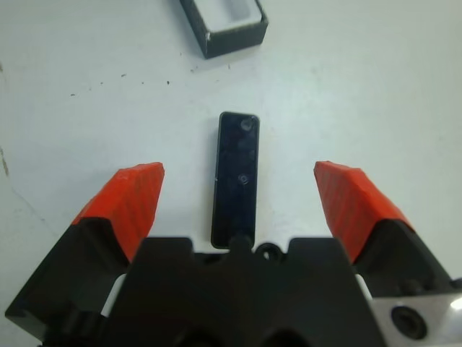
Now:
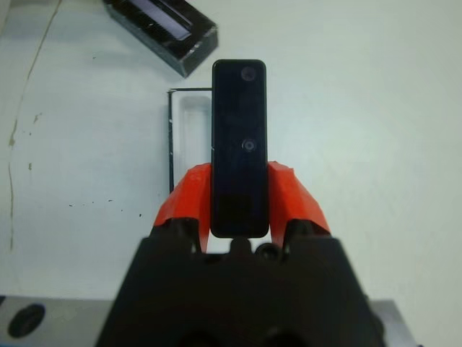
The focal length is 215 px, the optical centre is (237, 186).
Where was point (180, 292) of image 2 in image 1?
on the gripper
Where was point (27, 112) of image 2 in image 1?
out of view
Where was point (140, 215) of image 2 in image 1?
[168, 83]
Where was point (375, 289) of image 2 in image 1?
[444, 96]
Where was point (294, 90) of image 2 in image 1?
out of view
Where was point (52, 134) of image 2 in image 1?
[16, 24]
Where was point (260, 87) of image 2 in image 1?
moved
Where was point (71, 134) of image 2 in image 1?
[41, 15]
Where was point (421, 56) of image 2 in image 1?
out of view
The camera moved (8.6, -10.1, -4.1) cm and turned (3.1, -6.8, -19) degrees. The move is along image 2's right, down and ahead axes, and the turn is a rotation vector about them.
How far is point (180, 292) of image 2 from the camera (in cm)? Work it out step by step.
Match in image 1: it moves with the camera, so can't triangulate
Depth ≈ 4.8 cm
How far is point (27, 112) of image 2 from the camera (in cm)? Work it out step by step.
Match in image 1: out of view, so can't triangulate
Depth ≈ 21.1 cm
